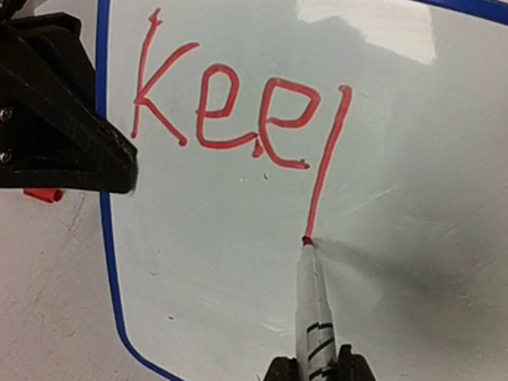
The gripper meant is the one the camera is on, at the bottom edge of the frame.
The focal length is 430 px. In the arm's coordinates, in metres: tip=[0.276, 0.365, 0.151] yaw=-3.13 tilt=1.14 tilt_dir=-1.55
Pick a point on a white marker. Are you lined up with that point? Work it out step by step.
White marker: pixel (314, 314)
Going straight down, the gripper lands at: (326, 374)
Error right in the picture ≈ -0.003 m
Error up in the picture ≈ 0.017 m
Picture right, in the arm's axes = (cos(yaw), sin(yaw)) = (cos(-3.13), sin(-3.13)) = (-1.000, -0.012)
Picture up, in the arm's axes = (-sin(yaw), cos(yaw)) = (0.012, -1.000)
Move = error right · picture right + error up · picture up = -0.003 · (-1.000, -0.012) + 0.017 · (0.012, -1.000) = (0.003, -0.017) m
Target = tip + move = (0.276, 0.365) + (0.003, -0.017) = (0.279, 0.348) m
Distance to move = √(0.003² + (-0.017)²) = 0.017 m
Lined up (within 0.02 m)? 0.017 < 0.02, so yes
